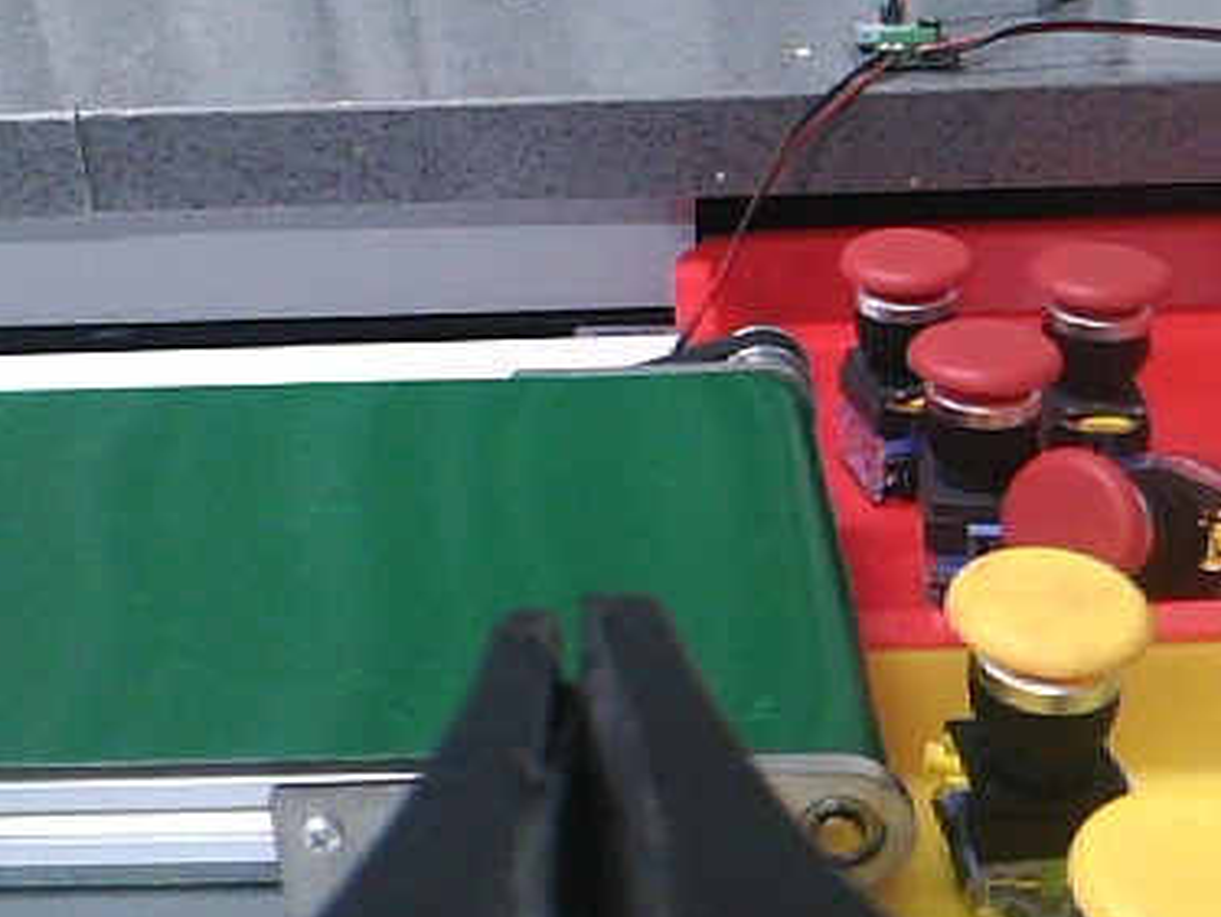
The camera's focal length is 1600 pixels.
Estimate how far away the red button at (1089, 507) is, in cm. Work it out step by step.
Real size ≈ 3.4 cm
Endpoints: (1009, 487), (1152, 523)
Size in pixels = √((1152 - 1009)² + (523 - 487)²) = 147 px
Depth = focal length × real size / size in pixels = 1600 × 3.4 / 147 = 37.0 cm
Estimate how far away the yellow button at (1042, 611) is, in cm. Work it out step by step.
Real size ≈ 3.7 cm
Endpoints: (951, 581), (1143, 645)
Size in pixels = √((1143 - 951)² + (645 - 581)²) = 202 px
Depth = focal length × real size / size in pixels = 1600 × 3.7 / 202 = 29.3 cm
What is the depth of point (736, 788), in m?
0.09
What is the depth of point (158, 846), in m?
0.30
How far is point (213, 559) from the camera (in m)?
0.35
